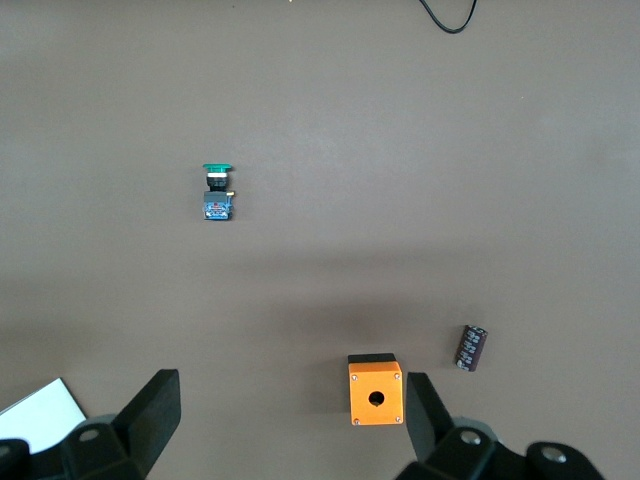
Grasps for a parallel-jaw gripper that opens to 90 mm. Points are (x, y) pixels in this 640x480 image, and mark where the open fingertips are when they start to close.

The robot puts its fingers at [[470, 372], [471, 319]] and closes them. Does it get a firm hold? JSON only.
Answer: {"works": true}

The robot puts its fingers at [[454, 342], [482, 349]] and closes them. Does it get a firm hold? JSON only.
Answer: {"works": true}

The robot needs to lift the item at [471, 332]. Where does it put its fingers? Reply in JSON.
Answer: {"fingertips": [[466, 374], [474, 317]]}

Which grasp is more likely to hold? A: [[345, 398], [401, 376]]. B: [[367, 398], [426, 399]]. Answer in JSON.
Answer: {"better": "A", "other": "finger_hits_object"}

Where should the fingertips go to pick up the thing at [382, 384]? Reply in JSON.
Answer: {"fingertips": [[342, 388], [400, 386]]}

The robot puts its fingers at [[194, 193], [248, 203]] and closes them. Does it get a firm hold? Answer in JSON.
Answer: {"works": true}

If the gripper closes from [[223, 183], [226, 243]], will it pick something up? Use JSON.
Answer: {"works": false, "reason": "finger_hits_object"}

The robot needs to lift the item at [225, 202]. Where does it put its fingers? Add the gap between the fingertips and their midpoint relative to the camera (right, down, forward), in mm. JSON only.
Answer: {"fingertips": [[202, 191], [242, 192]], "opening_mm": 58, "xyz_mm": [-145, -71, 557]}

